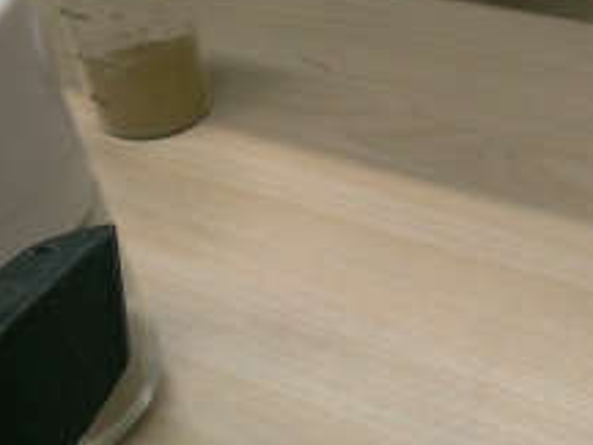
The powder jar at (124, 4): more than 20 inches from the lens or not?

No

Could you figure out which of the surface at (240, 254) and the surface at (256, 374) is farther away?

The surface at (240, 254)

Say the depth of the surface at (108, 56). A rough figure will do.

11 inches

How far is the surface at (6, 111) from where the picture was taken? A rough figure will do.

5 inches

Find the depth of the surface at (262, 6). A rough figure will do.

16 inches

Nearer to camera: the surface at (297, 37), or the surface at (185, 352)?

The surface at (185, 352)

